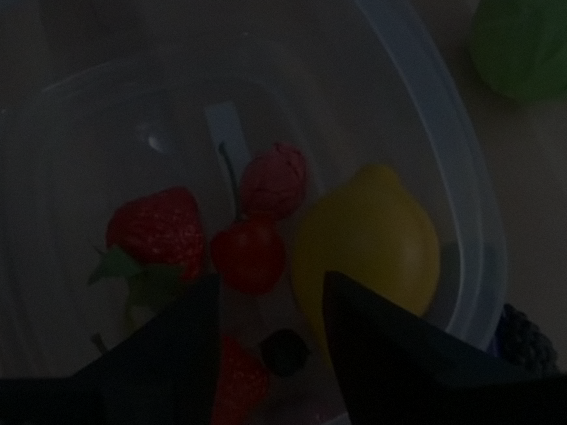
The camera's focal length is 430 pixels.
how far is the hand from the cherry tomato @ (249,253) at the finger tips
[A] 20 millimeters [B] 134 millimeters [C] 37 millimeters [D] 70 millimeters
[A]
